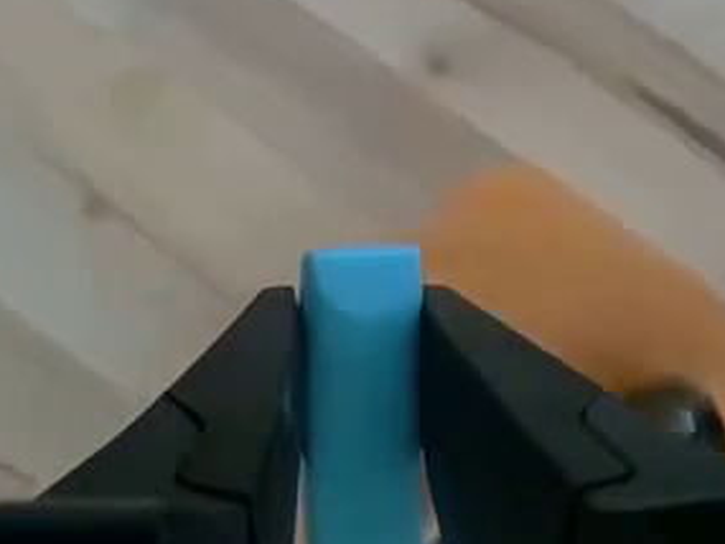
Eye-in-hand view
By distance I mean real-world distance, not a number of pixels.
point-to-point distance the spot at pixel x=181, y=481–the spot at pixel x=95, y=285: 0.215 m
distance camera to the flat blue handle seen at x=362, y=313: 0.102 m
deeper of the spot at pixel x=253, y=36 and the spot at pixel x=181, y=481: The spot at pixel x=253, y=36
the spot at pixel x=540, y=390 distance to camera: 0.081 m
